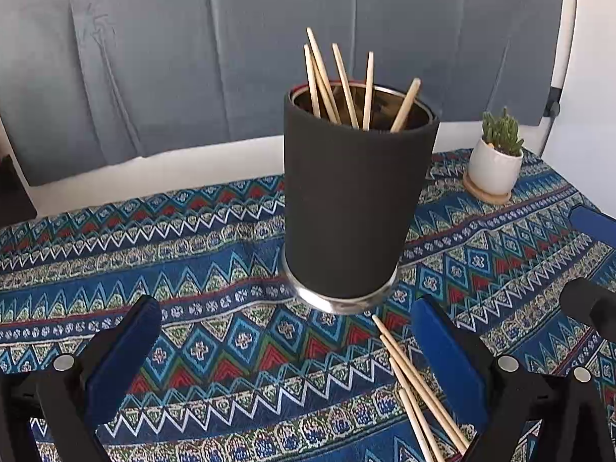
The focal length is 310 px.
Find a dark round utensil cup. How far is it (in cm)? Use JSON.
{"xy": [354, 185], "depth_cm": 18.4}
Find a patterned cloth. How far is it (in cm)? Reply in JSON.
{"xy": [261, 415], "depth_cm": 18.9}
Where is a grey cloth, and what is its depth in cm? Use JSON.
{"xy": [141, 17], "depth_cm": 32.5}
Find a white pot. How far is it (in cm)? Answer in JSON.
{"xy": [491, 170], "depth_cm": 35.2}
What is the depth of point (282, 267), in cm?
29.8
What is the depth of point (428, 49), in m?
0.440
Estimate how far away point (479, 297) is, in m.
0.257
